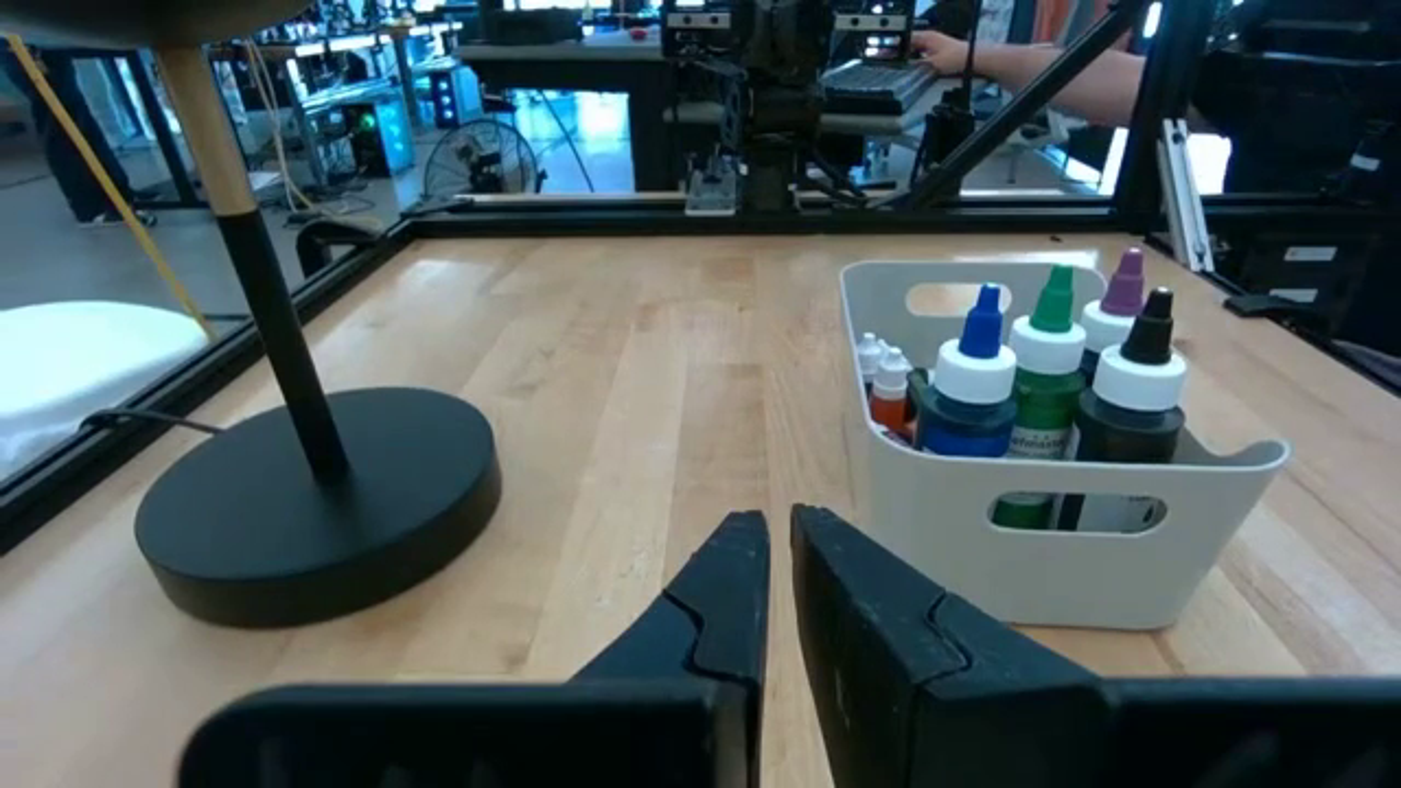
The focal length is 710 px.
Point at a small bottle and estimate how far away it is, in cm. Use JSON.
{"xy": [1106, 318], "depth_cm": 27.1}
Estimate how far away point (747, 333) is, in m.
0.520
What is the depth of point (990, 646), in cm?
6.3
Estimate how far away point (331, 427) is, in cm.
32.7
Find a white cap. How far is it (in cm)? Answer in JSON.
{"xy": [970, 381], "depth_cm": 24.8}
